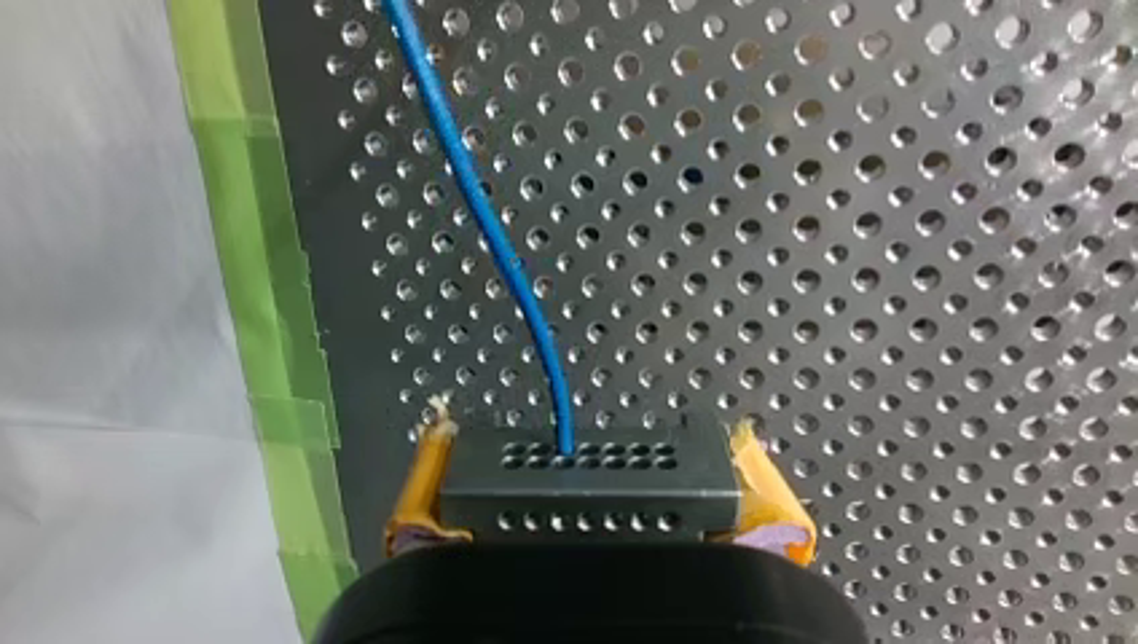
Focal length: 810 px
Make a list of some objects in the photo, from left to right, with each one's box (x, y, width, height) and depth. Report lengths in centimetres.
1. white plastic sheet: [0, 0, 298, 644], 43.7 cm
2. green tape: [169, 0, 188, 639], 31.5 cm

